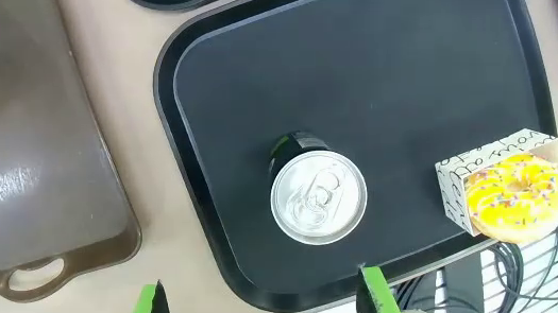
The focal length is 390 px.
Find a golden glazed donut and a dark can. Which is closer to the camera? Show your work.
Golden glazed donut: pixel (514, 191), depth ≈ 23.5 cm
Dark can: pixel (319, 195), depth ≈ 20.1 cm
Depths: 20.1 < 23.5
Closer to the camera: dark can
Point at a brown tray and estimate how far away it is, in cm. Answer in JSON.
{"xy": [28, 145], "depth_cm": 33.3}
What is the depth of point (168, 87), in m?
0.307
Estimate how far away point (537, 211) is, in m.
0.214
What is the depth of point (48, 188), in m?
0.340
